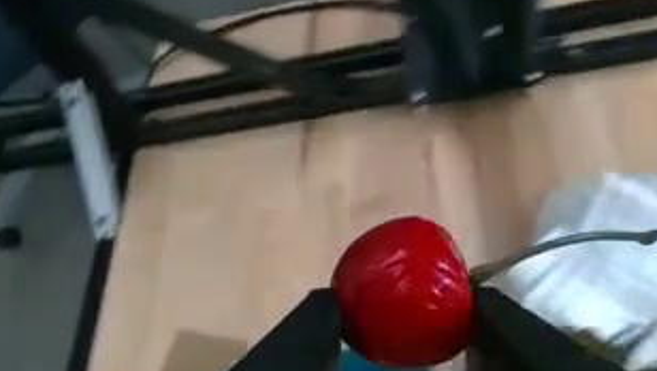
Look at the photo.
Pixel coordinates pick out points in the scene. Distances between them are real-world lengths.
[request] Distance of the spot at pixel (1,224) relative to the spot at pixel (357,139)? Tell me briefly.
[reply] Close to 151.8 cm.
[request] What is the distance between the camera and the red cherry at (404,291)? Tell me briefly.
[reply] 9.8 cm from the camera.
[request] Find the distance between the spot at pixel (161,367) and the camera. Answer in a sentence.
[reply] It's 58.1 cm away.
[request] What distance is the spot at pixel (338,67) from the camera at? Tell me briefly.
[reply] Estimated at 71.0 cm.
